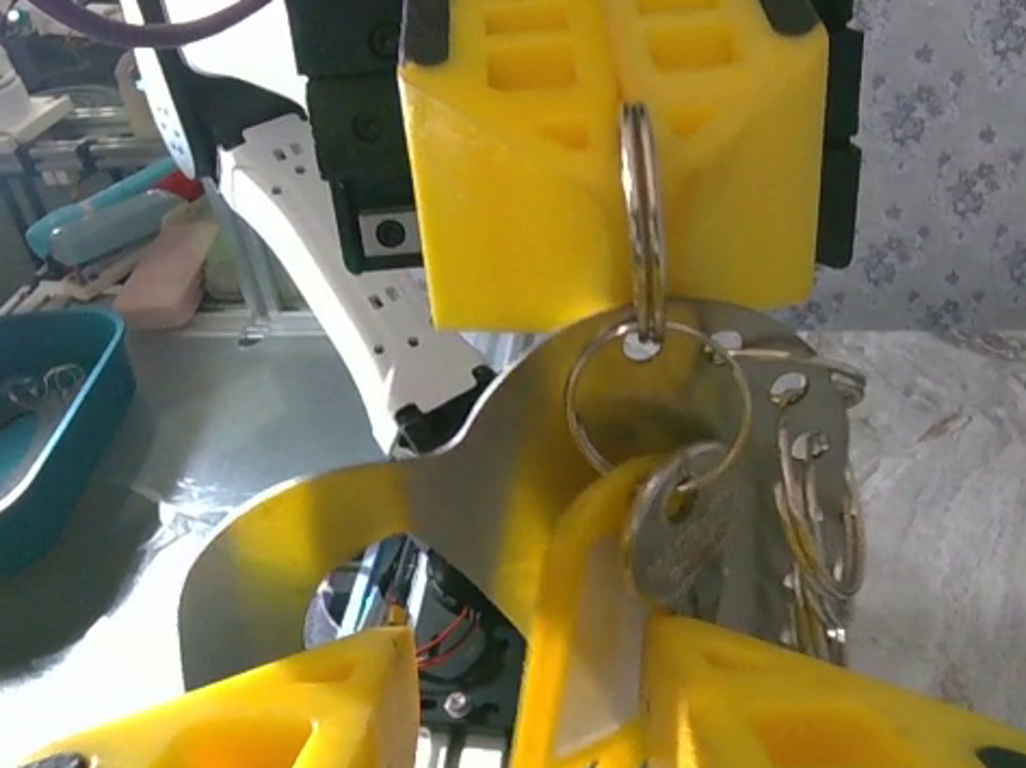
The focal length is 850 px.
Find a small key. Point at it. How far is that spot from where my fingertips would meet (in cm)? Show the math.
Where the fingertips would meet: pixel (529, 662), depth ≈ 9.3 cm
Small key: pixel (674, 541), depth ≈ 8.5 cm
Forward = object depth - fingertip depth = 8.5 - 9.3 = -0.8 cm
Right of the fingertips ≈ 1.4 cm
Down from the fingertips ≈ -1.5 cm
Straight-line distance = sqrt(forward^2 + right^2 + down^2) = sqrt((-0.8)^2 + 1.4^2 + (-1.5)^2) = 2.2 cm
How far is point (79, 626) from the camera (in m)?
0.529
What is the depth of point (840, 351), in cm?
67.1
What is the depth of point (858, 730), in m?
0.070
